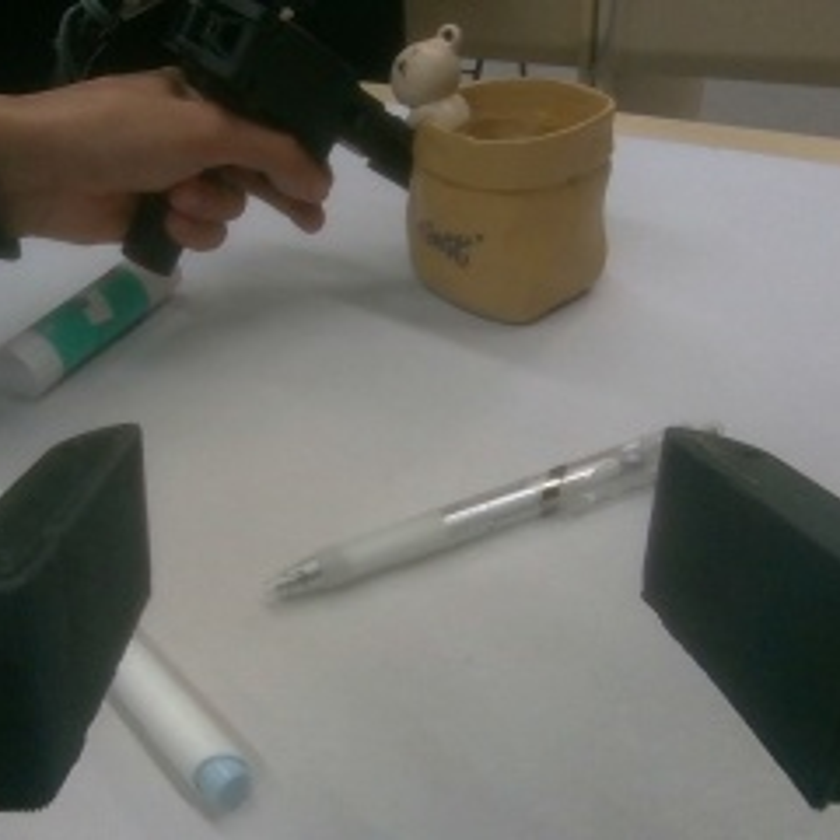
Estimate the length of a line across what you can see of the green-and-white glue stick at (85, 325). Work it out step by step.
True size ≈ 2.6 cm
Edge pixels: (67, 300), (103, 348)
Apparent size = √((103 − 67)² + (348 − 300)²) = 60 px
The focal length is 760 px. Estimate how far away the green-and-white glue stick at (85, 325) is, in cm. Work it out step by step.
Distance from the camera = focal length × true size / apparent size = 760 × 2.6 / 60 = 32.9 cm
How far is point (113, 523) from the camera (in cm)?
8.5
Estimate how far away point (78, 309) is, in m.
0.334
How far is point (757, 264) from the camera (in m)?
0.327
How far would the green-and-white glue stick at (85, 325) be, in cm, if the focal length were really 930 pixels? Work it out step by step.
Distance from the camera = focal length × true size / apparent size = 930 × 2.6 / 60 = 40.3 cm
